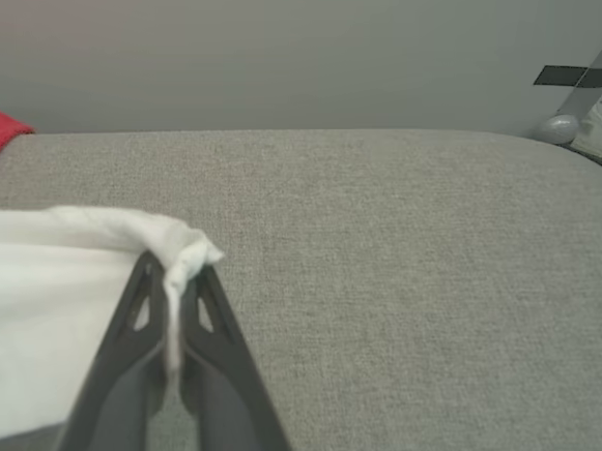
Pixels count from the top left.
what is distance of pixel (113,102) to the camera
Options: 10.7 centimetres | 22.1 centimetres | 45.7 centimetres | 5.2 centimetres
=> 45.7 centimetres
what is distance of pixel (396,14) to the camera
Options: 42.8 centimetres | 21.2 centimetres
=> 42.8 centimetres
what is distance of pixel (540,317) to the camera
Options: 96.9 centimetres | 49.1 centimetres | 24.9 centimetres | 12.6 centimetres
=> 24.9 centimetres
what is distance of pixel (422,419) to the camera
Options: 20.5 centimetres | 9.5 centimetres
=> 20.5 centimetres
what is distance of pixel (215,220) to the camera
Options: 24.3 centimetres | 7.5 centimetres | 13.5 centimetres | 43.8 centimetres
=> 24.3 centimetres
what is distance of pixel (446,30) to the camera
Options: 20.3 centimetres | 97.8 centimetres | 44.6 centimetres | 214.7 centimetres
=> 44.6 centimetres
